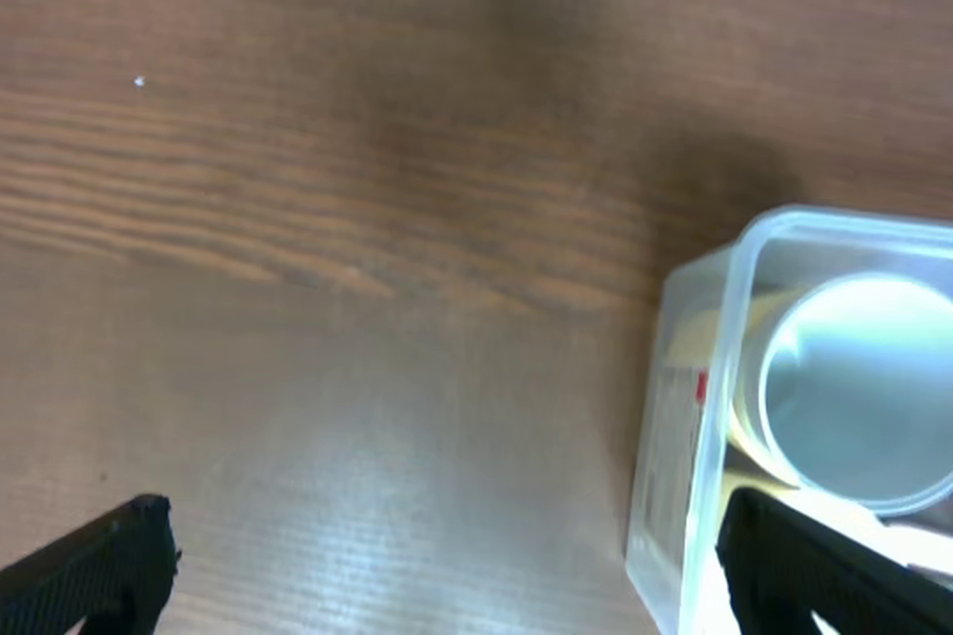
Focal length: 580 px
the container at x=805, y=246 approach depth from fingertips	129 mm.
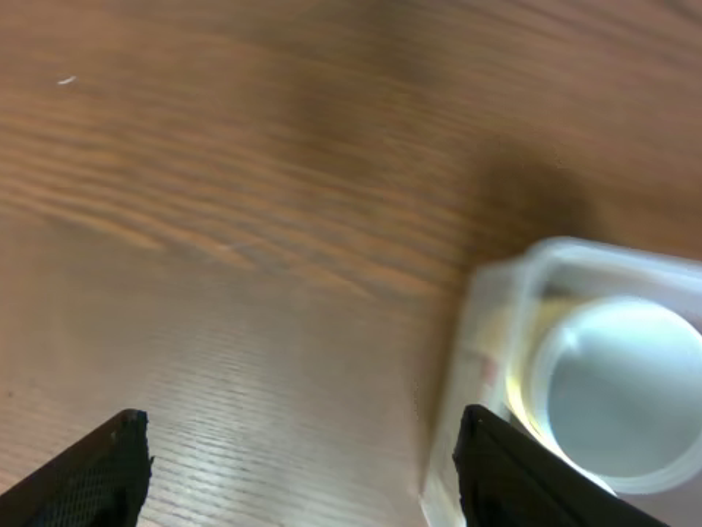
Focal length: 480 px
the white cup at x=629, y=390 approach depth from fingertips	109 mm.
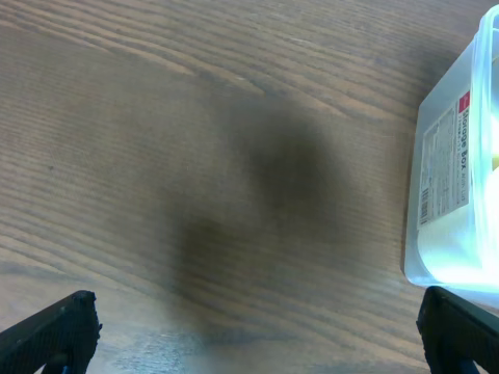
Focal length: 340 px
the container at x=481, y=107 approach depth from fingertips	124 mm.
